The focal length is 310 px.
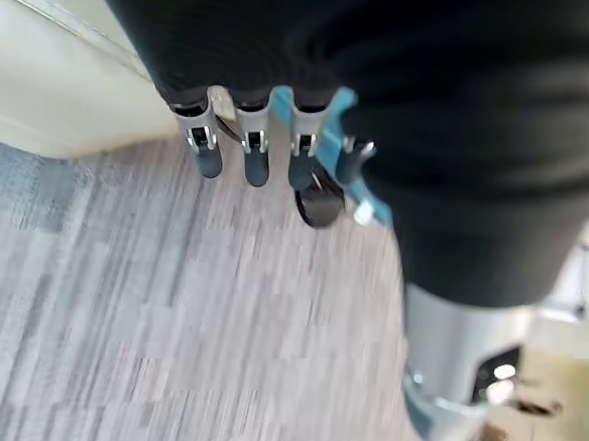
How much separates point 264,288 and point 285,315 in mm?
117

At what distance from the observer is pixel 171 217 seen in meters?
0.631

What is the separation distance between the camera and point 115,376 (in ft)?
1.821

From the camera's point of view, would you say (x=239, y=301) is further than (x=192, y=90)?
Yes

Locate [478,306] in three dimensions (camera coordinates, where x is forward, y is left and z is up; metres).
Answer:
(0.061, -0.036, -0.017)

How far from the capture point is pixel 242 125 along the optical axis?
15.3cm

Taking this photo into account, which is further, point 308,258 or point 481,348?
point 308,258

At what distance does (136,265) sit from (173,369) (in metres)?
0.229

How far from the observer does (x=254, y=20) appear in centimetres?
6.5

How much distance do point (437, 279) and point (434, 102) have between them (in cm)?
3.4

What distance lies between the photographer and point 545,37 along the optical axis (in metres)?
0.041

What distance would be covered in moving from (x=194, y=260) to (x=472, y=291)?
2.154ft

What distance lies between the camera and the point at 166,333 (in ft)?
2.044

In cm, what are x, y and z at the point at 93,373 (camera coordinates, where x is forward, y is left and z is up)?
(53.0, 33.4, -25.5)

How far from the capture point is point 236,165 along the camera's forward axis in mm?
746

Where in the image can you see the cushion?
[331,123]

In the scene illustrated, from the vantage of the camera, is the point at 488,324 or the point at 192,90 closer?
the point at 488,324

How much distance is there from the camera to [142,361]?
0.589 metres
